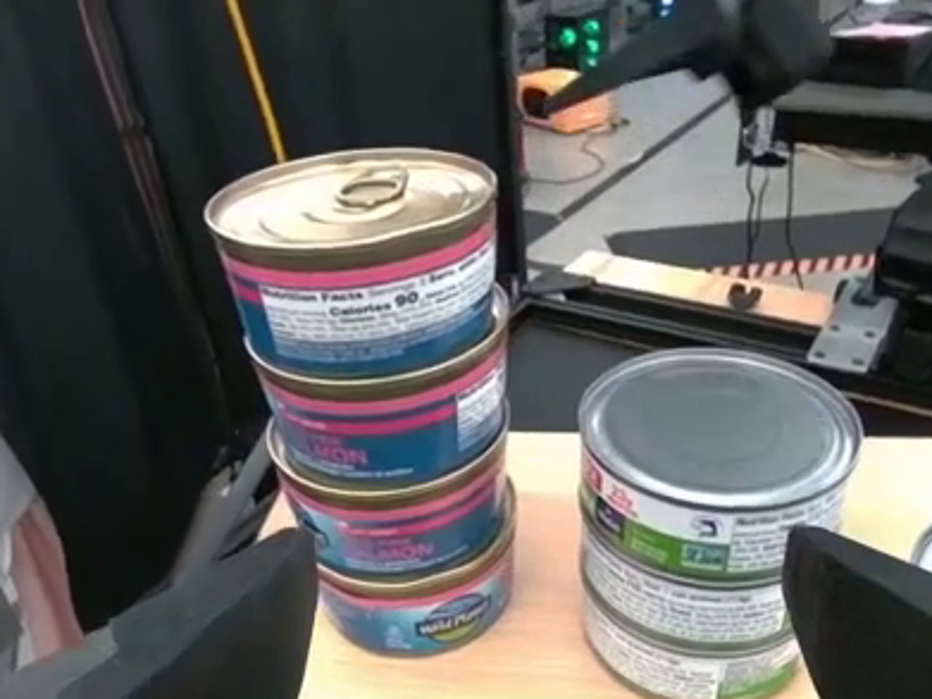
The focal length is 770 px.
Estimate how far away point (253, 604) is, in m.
0.09
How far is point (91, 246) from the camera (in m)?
1.49
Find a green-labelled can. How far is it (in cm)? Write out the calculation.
Location: (709, 681)
Endpoints: (586, 637), (788, 684)
Apparent size = sqrt((788 - 586)^2 + (684 - 637)^2) = 207 px
True size: about 7.1 cm
Depth = focal length * true size / apparent size = 770 * 7.1 / 207 = 26.4 cm
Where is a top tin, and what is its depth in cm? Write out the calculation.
Location: (718, 428)
Endpoints: (582, 429), (861, 429)
Apparent size = 861 - 582 = 279 px
True size: about 8.6 cm
Depth = focal length * true size / apparent size = 770 * 8.6 / 279 = 23.7 cm
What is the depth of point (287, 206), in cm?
23.5
